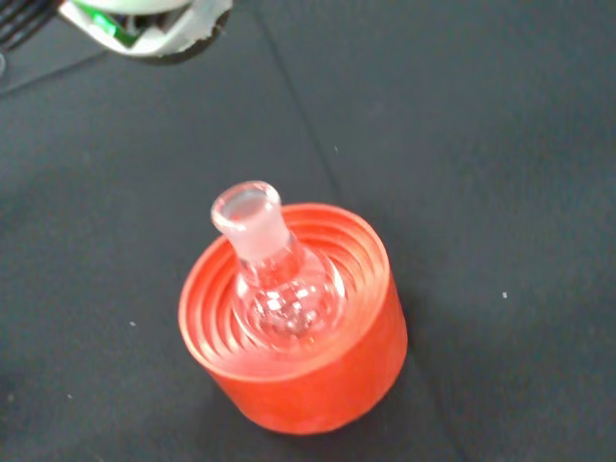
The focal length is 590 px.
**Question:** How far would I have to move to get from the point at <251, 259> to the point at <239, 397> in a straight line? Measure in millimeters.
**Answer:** 61 millimeters.

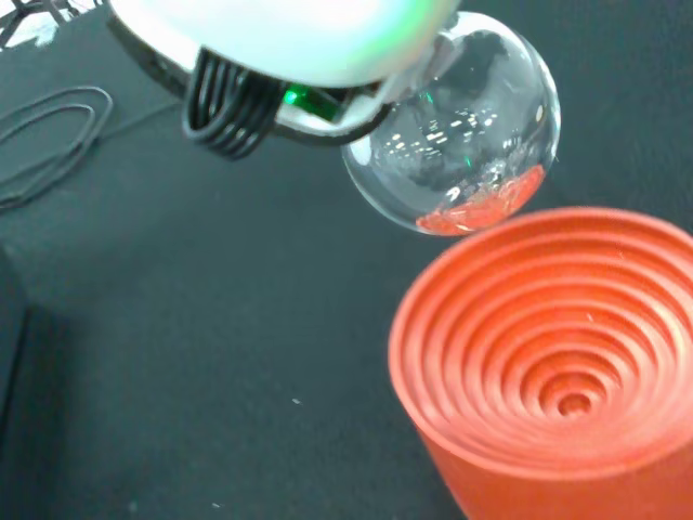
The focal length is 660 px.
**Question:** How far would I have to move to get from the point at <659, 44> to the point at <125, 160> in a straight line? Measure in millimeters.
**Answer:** 334 millimeters.

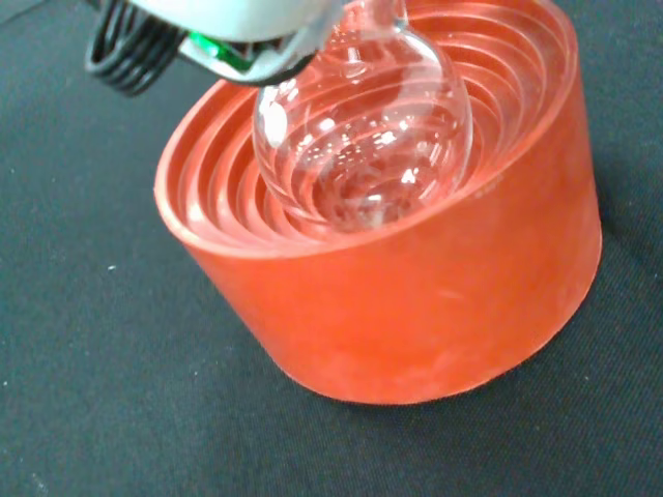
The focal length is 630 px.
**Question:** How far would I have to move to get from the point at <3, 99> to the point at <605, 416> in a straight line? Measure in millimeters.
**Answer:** 341 millimeters.

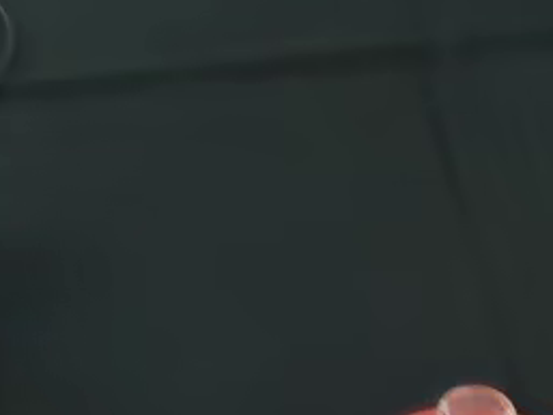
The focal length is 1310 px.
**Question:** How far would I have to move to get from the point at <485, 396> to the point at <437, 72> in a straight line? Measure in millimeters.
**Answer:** 327 millimeters.

